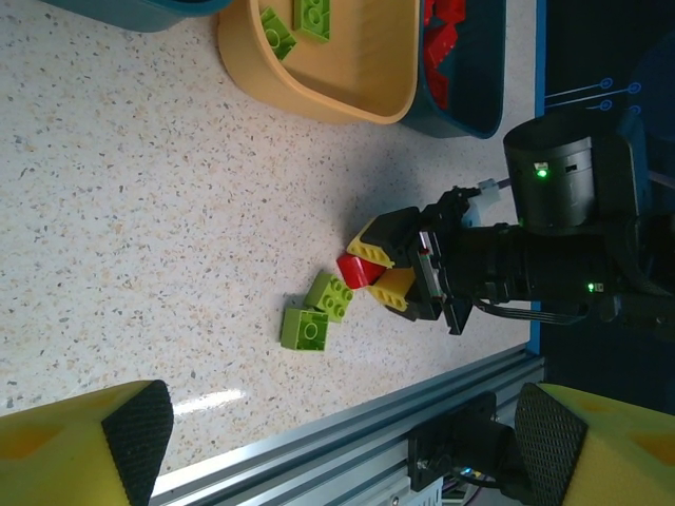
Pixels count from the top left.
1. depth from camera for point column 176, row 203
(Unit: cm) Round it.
27
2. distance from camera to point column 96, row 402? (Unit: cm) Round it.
8
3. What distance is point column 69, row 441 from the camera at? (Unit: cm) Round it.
6
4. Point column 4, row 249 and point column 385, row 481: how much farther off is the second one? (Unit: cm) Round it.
22
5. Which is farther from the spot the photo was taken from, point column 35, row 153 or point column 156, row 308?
point column 156, row 308
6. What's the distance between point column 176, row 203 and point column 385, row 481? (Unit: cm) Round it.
35
